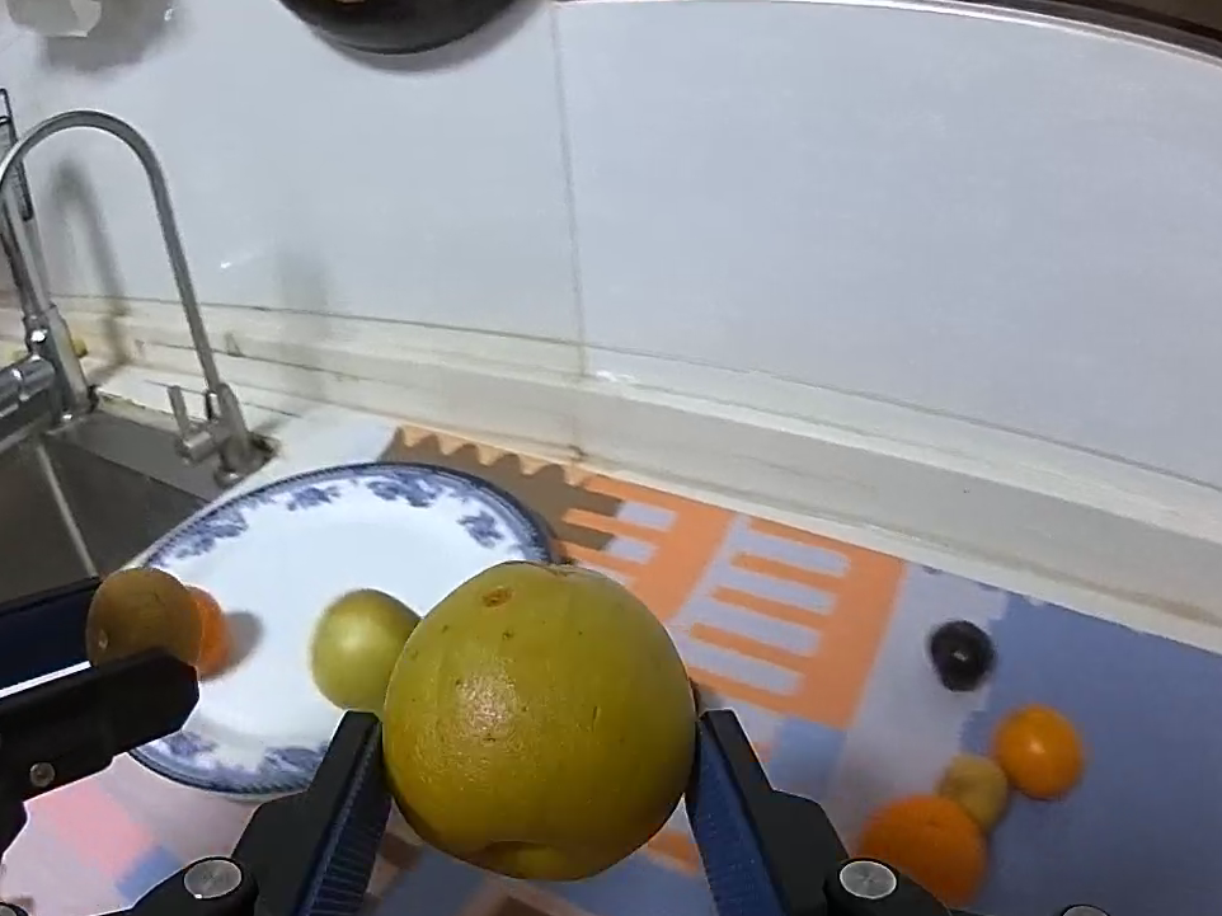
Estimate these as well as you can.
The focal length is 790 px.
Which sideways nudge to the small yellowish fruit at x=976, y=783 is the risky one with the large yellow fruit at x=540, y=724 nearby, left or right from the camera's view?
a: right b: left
b: left

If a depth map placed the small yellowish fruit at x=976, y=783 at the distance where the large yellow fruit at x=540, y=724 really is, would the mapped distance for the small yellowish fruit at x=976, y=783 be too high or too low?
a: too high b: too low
b: too low

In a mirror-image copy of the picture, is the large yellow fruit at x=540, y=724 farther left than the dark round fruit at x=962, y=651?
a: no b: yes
a: no

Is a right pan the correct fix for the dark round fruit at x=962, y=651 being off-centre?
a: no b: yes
b: yes

